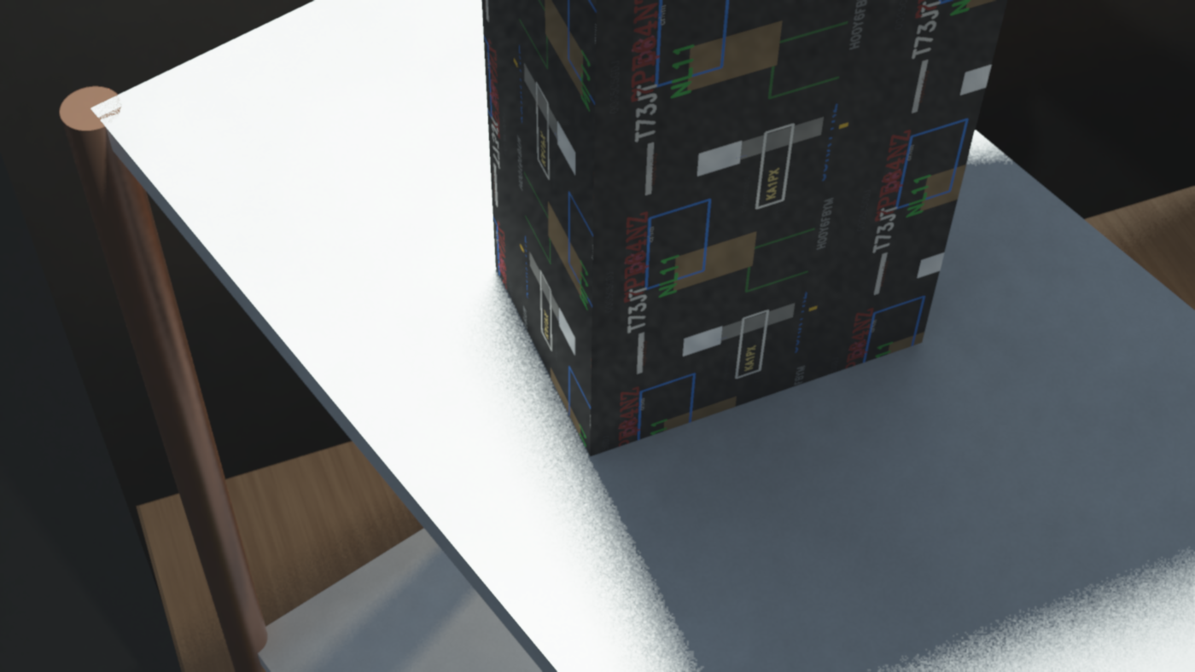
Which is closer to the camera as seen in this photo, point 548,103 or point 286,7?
point 548,103

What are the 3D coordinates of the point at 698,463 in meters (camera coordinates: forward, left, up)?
(0.423, -0.023, -0.029)

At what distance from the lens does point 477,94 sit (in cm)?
49.4

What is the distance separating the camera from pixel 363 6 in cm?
51.5

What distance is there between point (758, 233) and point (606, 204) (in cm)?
4.2

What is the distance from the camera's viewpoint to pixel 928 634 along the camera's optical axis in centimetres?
39.7

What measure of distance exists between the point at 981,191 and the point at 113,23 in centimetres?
59.3

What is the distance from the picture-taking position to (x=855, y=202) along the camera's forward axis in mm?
388

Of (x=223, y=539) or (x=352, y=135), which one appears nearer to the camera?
(x=352, y=135)

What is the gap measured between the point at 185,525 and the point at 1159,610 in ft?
2.631

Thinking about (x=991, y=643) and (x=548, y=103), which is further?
(x=991, y=643)

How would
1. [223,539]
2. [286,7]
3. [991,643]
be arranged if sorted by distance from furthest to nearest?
[286,7]
[223,539]
[991,643]

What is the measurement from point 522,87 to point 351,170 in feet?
0.367

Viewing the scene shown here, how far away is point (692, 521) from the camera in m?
0.413

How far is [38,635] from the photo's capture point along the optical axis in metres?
1.735

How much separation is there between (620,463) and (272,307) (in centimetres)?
9.6

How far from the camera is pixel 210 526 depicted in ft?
2.107

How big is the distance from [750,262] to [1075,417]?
97mm

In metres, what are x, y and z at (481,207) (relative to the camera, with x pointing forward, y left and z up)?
(0.470, 0.029, 0.033)

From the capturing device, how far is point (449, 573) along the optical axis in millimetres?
743

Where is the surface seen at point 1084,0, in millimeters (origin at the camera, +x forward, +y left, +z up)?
(1220, -323, 222)

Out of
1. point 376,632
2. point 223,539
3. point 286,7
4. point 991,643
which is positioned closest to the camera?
point 991,643

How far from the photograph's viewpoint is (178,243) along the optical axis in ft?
3.543
